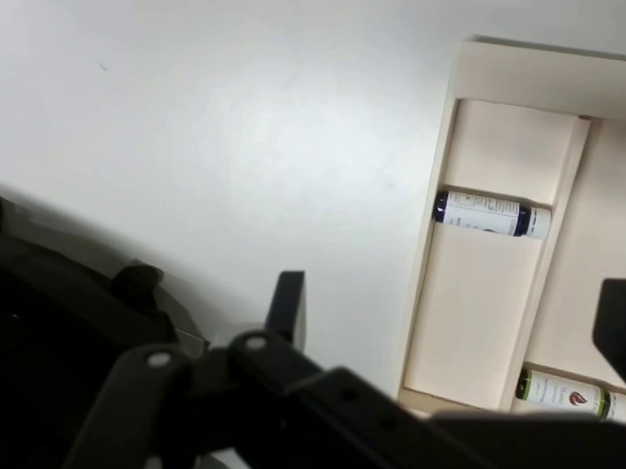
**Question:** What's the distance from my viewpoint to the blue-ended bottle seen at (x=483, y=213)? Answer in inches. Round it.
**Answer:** 15 in.

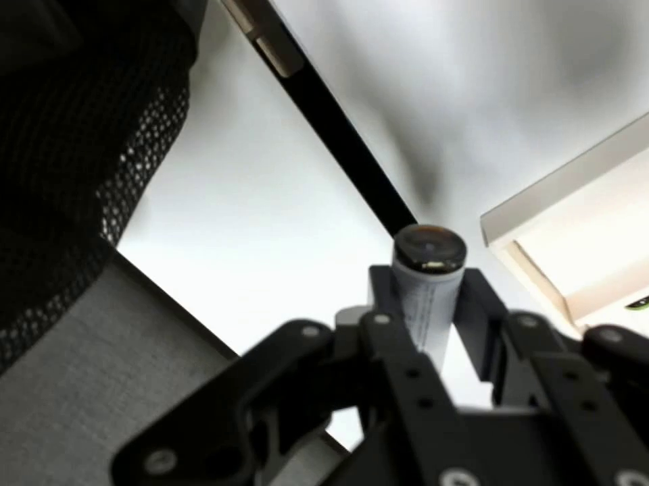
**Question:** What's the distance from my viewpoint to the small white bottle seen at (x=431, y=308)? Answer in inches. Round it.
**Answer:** 7 in.

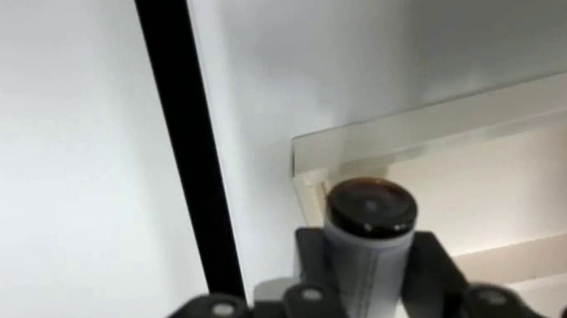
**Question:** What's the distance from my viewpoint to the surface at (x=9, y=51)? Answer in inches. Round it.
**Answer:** 9 in.

